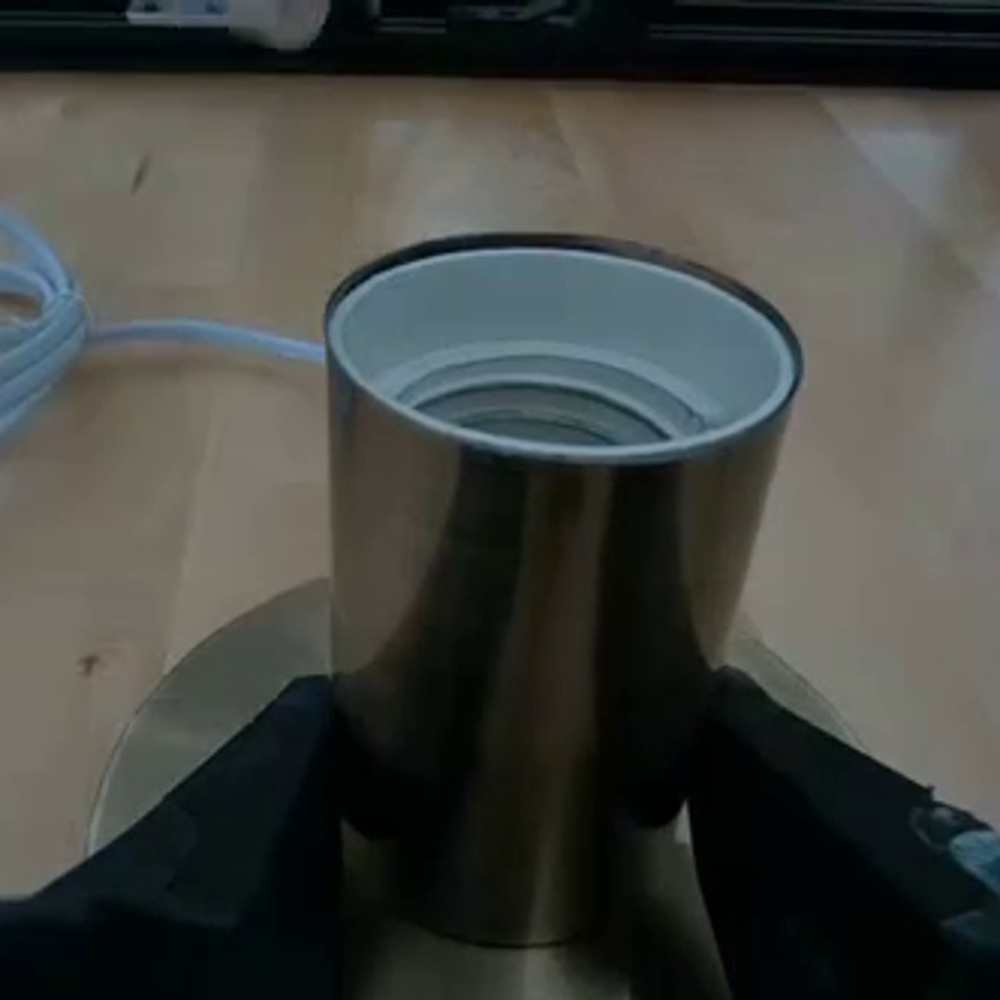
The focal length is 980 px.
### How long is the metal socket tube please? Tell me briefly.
Roughly 68 mm at its longest.

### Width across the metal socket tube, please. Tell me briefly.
Somewhere near 34 mm.

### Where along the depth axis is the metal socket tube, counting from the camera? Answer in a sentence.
It's 91 mm away.

